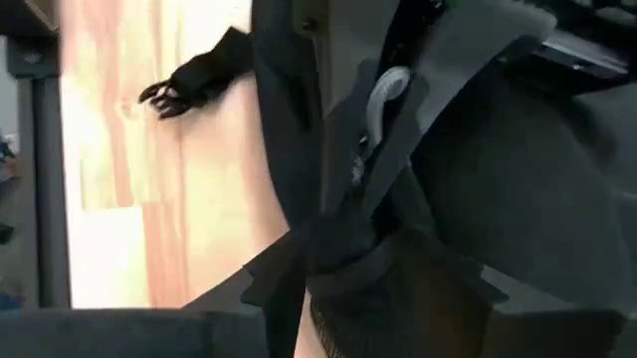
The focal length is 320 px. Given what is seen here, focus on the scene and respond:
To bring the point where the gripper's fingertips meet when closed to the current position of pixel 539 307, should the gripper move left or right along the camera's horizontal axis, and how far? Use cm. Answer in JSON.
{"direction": "right", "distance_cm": 2.8}

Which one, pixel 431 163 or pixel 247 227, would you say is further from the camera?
pixel 247 227

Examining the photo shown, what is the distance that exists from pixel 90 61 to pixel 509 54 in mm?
227

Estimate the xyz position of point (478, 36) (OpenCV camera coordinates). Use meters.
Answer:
(0.046, -0.042, 0.094)

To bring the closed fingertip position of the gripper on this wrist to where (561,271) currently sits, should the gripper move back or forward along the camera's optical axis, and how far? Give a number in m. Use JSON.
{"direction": "forward", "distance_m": 0.039}

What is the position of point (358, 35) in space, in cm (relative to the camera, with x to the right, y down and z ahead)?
(1.1, -4.2, 9.2)

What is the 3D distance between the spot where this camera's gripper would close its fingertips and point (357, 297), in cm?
4.9

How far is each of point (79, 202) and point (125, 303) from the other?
6.3 centimetres

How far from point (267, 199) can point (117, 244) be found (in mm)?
88

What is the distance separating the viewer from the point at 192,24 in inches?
8.78

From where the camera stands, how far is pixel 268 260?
3.08 inches

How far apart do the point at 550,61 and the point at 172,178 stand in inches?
8.09

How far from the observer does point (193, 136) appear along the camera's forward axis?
8.11 inches

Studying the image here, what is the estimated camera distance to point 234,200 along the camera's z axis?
204mm

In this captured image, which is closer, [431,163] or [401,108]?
[401,108]

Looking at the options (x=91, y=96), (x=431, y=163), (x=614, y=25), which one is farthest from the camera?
(x=91, y=96)

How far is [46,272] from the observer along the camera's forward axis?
0.165 meters

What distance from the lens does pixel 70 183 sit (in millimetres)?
181

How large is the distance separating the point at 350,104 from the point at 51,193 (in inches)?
6.98

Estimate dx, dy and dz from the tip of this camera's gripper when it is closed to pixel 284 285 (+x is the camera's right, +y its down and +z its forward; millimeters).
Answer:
(-18, 4, -39)

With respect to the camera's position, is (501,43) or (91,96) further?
(91,96)

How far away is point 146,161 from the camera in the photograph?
195 millimetres

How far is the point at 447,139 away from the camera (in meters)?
0.164

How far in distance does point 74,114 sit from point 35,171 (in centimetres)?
3.8

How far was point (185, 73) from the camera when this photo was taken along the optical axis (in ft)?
0.669

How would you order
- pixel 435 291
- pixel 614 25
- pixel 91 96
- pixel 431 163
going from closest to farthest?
1. pixel 435 291
2. pixel 614 25
3. pixel 431 163
4. pixel 91 96

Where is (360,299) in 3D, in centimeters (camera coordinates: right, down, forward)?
(1.8, 5.3, 14.5)
